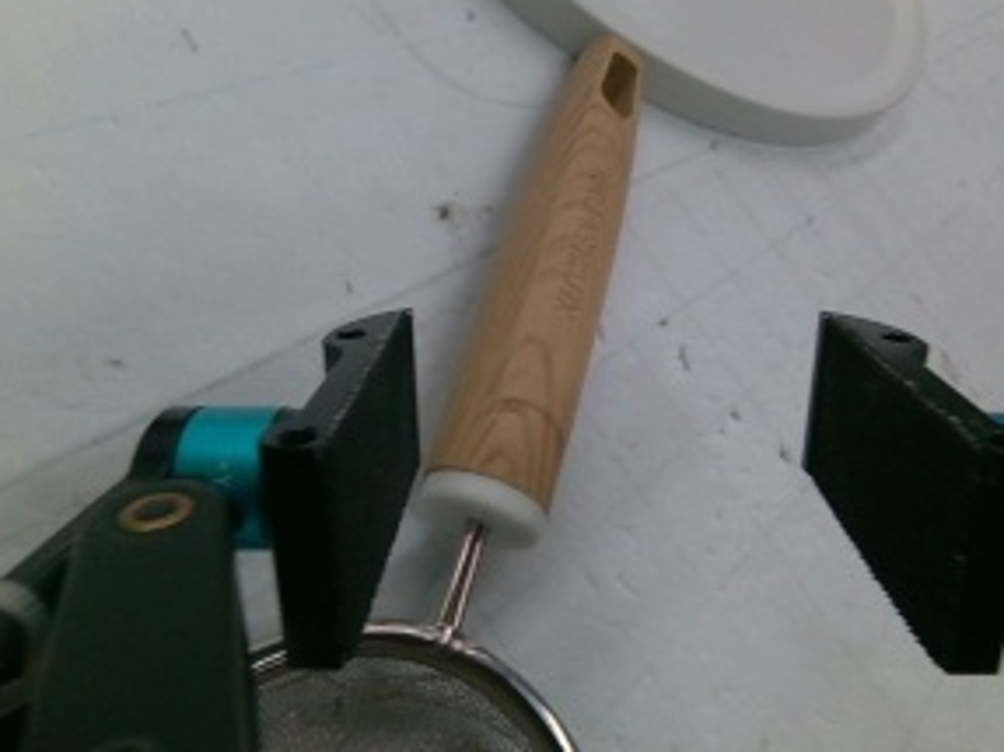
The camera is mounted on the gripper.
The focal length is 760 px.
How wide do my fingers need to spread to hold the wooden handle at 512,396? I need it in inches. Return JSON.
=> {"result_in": 0.8}
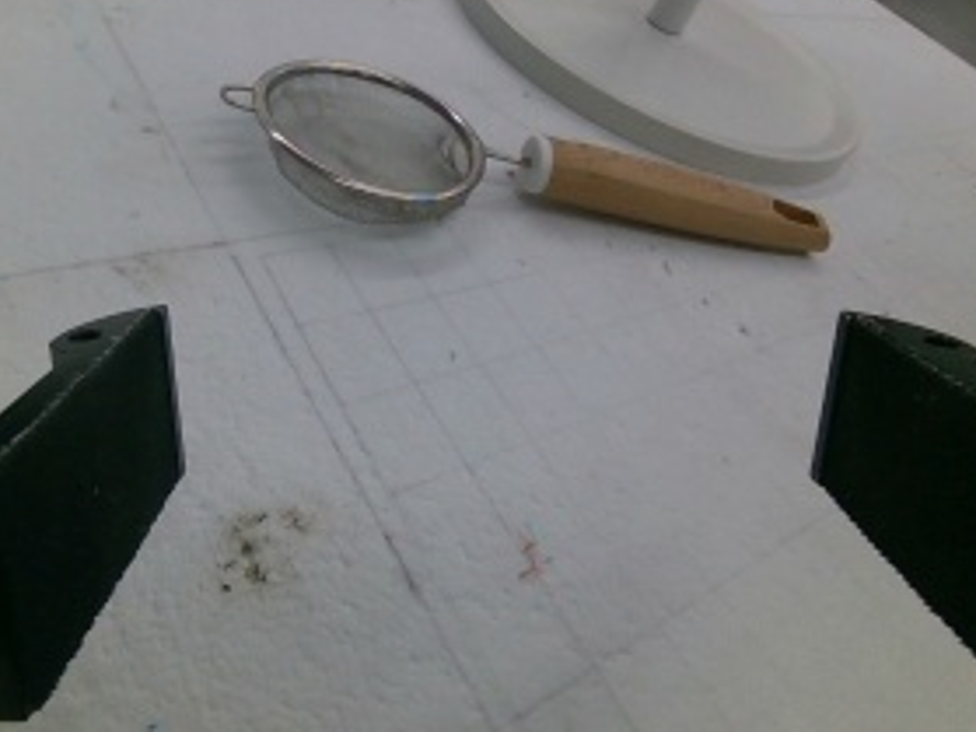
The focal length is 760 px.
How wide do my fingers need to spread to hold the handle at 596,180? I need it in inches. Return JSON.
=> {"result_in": 0.8}
